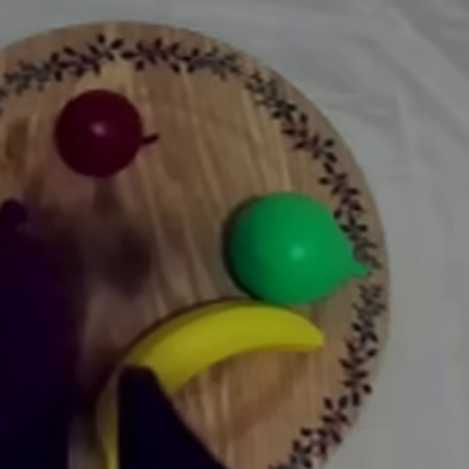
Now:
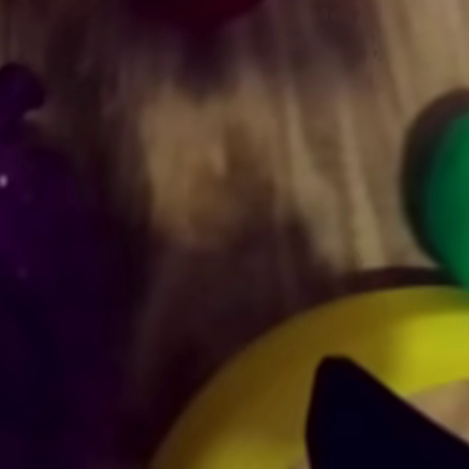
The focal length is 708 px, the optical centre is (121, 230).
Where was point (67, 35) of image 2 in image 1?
[34, 186]
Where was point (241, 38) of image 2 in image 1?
[124, 181]
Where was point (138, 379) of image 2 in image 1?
[85, 367]
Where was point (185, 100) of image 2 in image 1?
[97, 216]
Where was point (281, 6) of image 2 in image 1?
[145, 163]
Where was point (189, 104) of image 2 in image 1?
[99, 218]
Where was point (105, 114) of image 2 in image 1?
[56, 227]
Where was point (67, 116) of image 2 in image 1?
[37, 228]
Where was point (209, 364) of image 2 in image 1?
[123, 357]
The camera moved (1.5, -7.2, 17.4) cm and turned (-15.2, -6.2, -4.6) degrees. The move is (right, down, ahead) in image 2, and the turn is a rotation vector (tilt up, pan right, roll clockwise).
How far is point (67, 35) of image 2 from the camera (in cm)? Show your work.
Same point in image 1: (34, 186)
Lens distortion: too large to triangulate
Estimated depth ≈ 20.0 cm
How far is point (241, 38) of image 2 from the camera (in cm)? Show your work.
Same point in image 1: (124, 181)
Lens distortion: too large to triangulate
Estimated depth ≈ 20.7 cm
